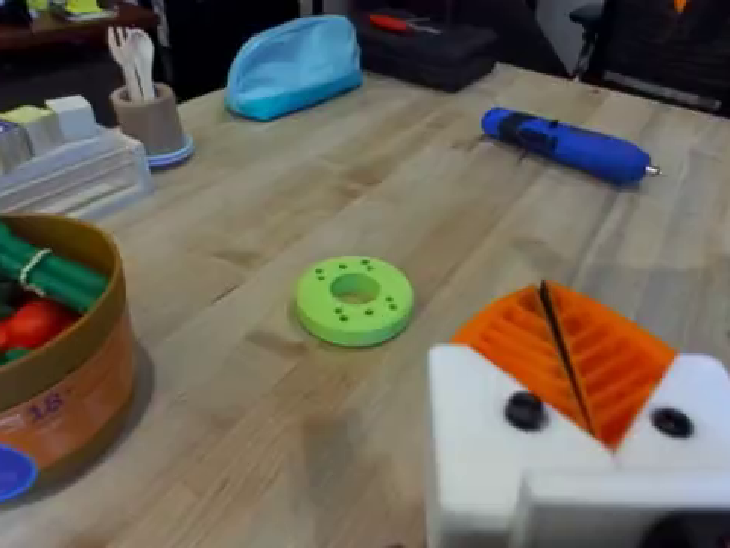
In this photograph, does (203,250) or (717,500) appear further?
(203,250)

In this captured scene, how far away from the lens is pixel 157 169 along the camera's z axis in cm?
58.9

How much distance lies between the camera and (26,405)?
25.8 centimetres

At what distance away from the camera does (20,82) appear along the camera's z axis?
1.53 metres

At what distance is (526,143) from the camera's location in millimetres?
658

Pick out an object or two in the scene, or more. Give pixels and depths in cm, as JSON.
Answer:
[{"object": "green disc", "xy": [356, 299], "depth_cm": 43.3}]

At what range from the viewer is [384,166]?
622 mm

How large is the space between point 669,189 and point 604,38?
1306mm

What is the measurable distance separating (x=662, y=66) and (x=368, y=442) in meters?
1.71

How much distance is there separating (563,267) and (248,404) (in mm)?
296

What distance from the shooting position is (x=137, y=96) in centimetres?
57.7

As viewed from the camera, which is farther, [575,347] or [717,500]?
[575,347]

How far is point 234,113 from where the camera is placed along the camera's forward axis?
716mm

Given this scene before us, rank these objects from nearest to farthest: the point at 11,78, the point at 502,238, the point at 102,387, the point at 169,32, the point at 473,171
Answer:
1. the point at 102,387
2. the point at 502,238
3. the point at 473,171
4. the point at 11,78
5. the point at 169,32

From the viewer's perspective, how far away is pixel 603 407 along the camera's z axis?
0.11 metres

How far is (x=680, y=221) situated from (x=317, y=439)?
1.477 ft

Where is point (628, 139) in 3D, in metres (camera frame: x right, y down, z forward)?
(0.356, -0.182, 0.726)

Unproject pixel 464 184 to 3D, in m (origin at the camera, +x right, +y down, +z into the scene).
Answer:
(0.109, -0.097, 0.599)
